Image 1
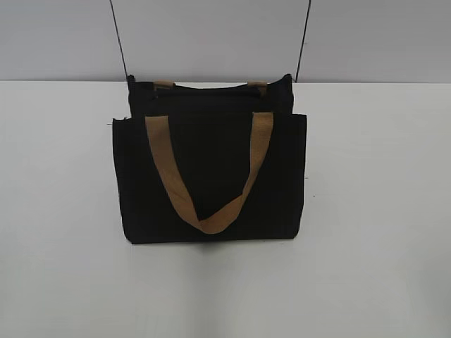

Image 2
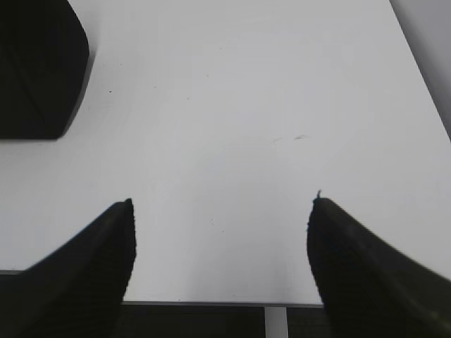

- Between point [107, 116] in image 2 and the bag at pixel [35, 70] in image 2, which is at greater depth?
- point [107, 116] in image 2
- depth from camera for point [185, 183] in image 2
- 14 inches
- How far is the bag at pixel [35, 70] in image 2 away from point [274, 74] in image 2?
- 11 inches
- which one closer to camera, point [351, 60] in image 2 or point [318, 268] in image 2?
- point [318, 268] in image 2
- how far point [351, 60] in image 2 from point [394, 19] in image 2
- 5 inches
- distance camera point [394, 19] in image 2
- 21 inches
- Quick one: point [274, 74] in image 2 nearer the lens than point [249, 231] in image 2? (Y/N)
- N
